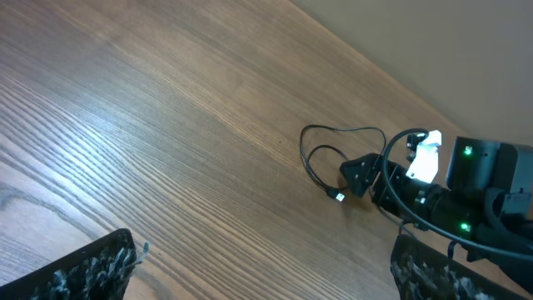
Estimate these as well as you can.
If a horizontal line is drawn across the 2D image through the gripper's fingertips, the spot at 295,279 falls below it.
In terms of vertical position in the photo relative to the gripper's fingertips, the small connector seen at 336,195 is further up.
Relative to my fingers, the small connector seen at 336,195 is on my right.
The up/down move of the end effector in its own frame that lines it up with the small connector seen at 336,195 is 20.4 cm down.
